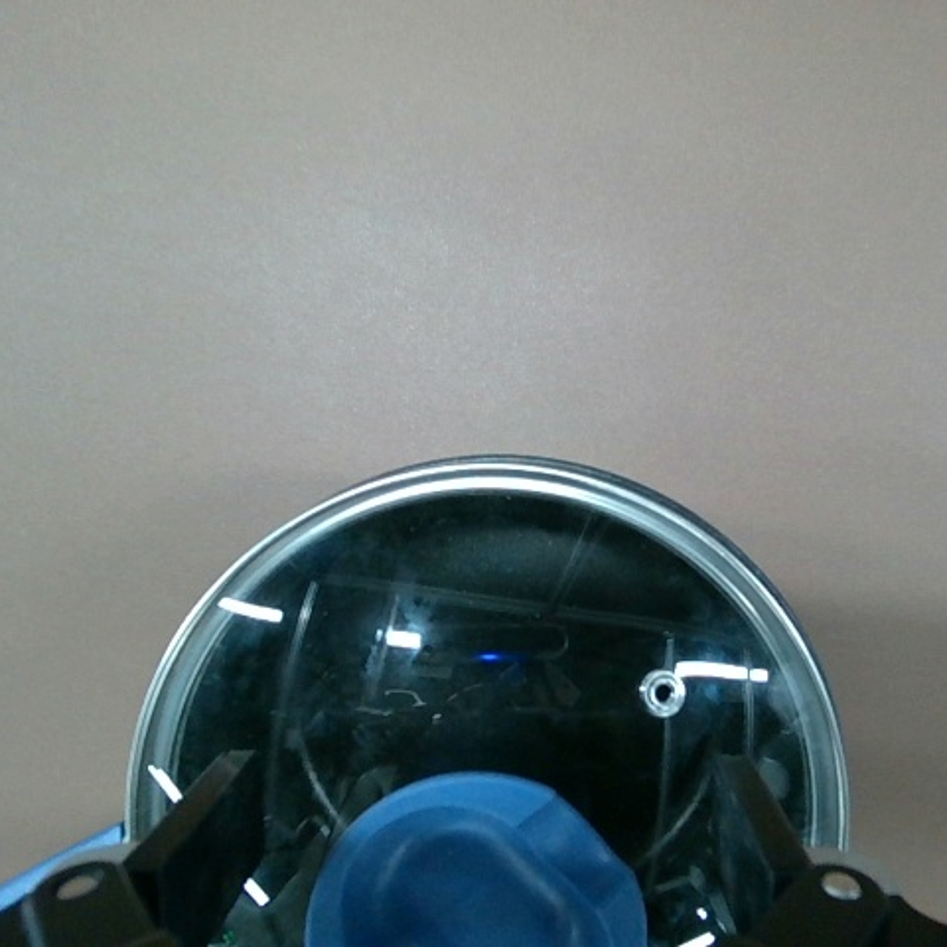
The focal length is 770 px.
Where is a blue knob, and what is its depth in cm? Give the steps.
Pixel: (480, 869)
Opposite edges: (328, 860), (620, 860)
Apparent size = 620 − 328 = 292 px
Actual size ≈ 5.3 cm
Distance from the camera = focal length × actual size ÷ apparent size = 770 × 5.3 ÷ 292 = 14.0 cm
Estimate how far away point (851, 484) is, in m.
0.266
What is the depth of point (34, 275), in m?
0.260
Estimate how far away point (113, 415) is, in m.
0.262
